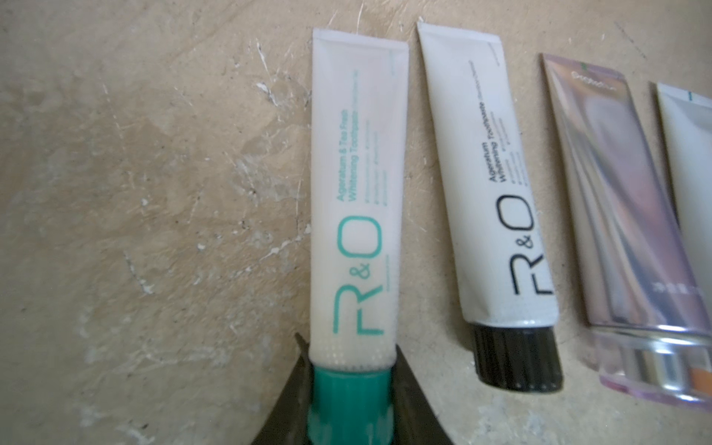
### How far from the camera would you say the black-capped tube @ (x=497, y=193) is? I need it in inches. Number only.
3.8

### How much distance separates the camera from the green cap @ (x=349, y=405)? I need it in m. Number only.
0.071

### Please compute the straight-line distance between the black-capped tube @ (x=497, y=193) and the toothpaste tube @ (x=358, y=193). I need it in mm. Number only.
55

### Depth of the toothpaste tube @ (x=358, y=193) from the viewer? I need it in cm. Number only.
9.1

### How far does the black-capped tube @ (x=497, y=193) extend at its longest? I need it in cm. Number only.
16.0

